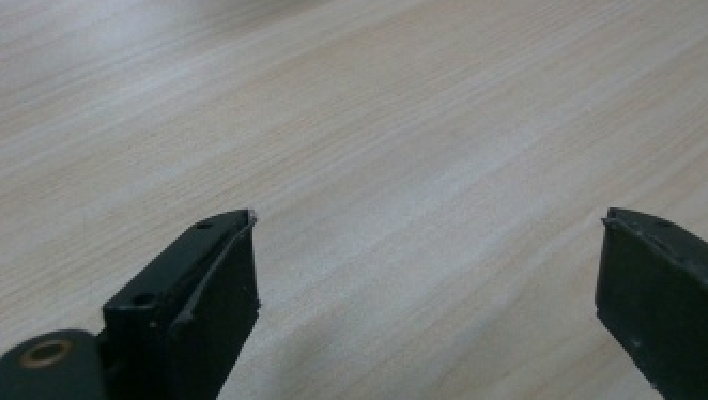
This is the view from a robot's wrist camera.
**Depth check: is the surface at (x=50, y=351) in front of the surface at (x=78, y=163) from the camera's point of view? Return JSON.**
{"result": true}

**Quick one: the surface at (x=488, y=129) or the surface at (x=542, y=236), which is farther out from the camera? Return JSON.**
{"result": "surface at (x=488, y=129)"}

**How far does the surface at (x=78, y=63) lie from the point of view of this shot? Measure in inches. Return JSON.**
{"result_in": 7.0}

**Camera-to-surface at (x=617, y=262) range? Measure in inches. Return JSON.**
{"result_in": 3.3}

**What distance separates the surface at (x=409, y=371) from the camera? Measure in inches. Return JSON.**
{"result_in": 4.7}

